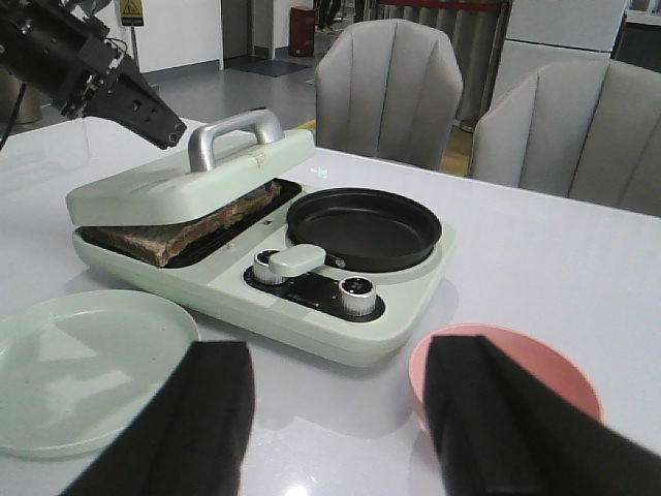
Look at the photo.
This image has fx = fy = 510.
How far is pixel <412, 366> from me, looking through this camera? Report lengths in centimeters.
37
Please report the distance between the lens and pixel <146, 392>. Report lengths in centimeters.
40
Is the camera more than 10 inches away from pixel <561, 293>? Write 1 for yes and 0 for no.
1
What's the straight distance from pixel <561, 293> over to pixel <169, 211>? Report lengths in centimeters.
43
